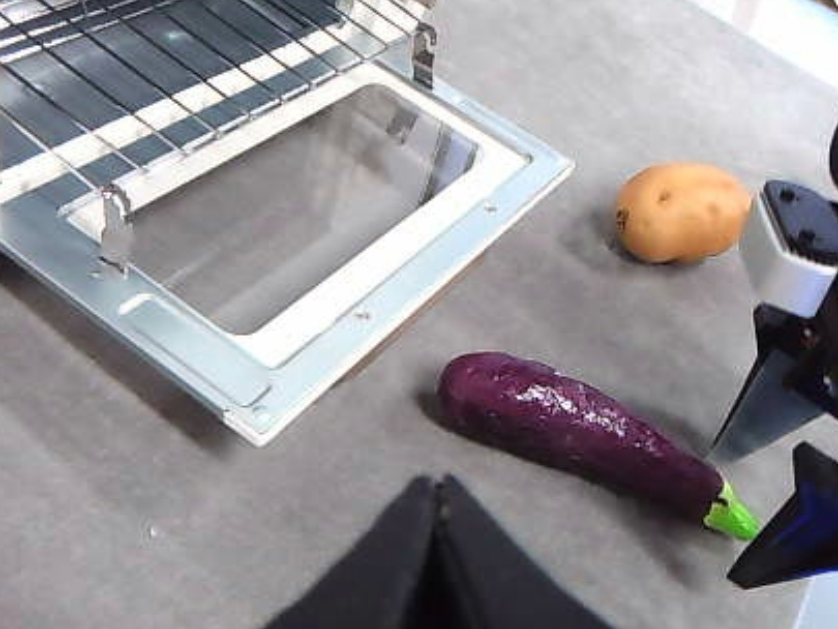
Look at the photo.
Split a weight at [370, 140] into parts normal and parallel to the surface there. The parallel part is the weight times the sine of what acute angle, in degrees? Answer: 0
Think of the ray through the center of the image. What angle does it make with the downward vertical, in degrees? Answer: 46
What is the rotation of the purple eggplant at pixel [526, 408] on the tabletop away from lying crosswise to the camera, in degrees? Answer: 15
